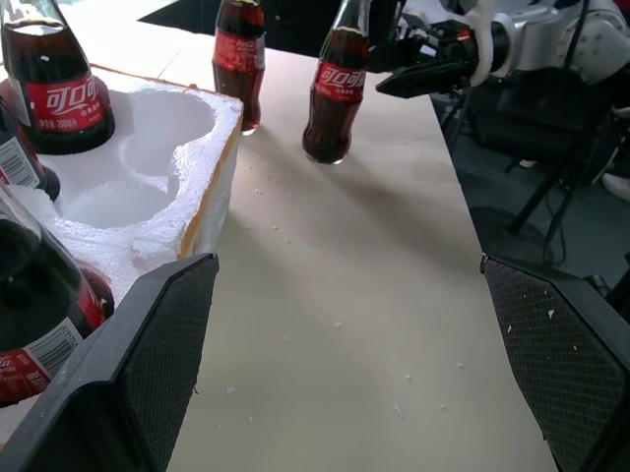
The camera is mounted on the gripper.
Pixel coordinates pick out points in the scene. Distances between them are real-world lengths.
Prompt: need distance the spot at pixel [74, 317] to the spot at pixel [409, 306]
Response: 23.2 centimetres.

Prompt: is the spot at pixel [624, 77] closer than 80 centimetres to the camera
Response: Yes.

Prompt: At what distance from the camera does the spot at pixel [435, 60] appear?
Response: 36.6 centimetres.

